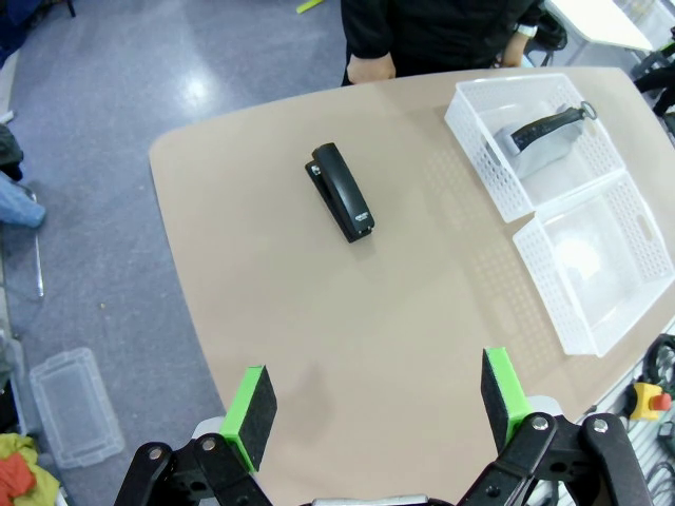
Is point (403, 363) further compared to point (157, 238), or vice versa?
point (157, 238)

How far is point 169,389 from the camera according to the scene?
3.905ft

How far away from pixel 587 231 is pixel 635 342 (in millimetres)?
217

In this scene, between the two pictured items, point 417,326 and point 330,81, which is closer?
point 417,326

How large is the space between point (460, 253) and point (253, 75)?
154.1 centimetres

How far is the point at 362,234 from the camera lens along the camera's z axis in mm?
450

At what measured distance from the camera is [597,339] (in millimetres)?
453

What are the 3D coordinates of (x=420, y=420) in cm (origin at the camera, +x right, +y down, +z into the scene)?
(9.6, 19.0, 41.9)

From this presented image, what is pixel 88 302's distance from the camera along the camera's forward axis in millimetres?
1221

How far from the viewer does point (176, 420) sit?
1162mm

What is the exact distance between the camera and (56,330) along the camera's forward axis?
1.159 meters

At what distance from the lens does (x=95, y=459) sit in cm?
103.1

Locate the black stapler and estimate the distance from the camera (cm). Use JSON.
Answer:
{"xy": [341, 193], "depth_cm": 43.5}

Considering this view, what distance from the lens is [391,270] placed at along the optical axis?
1.539ft

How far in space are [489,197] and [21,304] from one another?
1.652 metres

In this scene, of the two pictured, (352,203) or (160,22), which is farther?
(160,22)

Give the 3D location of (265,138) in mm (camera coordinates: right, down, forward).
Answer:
(-100, -163, 493)

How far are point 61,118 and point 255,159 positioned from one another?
1653 mm
